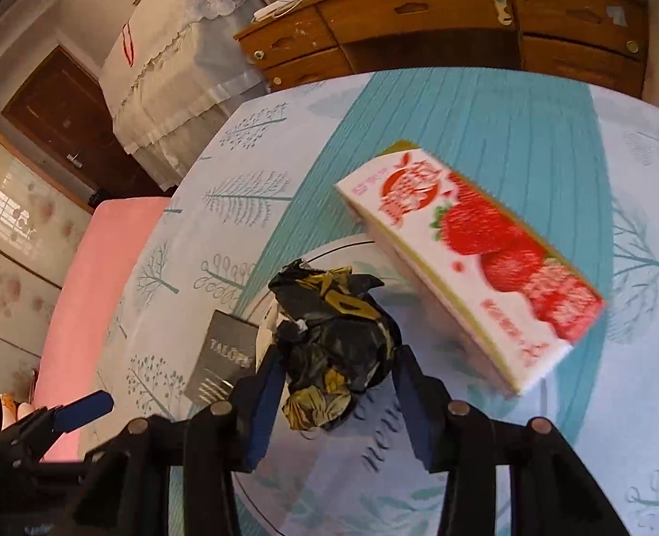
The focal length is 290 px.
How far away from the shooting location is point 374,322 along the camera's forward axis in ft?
0.339

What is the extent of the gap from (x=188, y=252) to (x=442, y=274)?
0.831 ft

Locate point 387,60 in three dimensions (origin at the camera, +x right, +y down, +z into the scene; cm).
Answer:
(15.7, -58.0, 64.9)

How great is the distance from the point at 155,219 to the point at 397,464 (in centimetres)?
80.3

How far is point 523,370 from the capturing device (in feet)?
0.247

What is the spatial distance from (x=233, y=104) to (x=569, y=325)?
1.160m

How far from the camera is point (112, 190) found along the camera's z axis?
2139 millimetres

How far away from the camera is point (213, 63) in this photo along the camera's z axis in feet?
2.599

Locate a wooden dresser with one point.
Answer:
[457, 30]

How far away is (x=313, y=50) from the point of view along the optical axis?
693mm

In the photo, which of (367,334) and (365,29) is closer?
(367,334)

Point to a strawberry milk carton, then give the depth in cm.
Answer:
(471, 258), 10.2 cm

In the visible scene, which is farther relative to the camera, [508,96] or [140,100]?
[140,100]

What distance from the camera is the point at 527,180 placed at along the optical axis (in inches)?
5.62

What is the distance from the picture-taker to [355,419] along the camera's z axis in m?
0.134

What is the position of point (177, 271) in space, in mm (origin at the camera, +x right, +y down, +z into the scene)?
(-155, 3, 269)

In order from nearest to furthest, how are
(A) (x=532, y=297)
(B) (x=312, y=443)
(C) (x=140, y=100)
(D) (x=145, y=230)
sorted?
(A) (x=532, y=297), (B) (x=312, y=443), (D) (x=145, y=230), (C) (x=140, y=100)

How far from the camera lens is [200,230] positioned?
28.0 cm

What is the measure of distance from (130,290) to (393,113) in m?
0.367
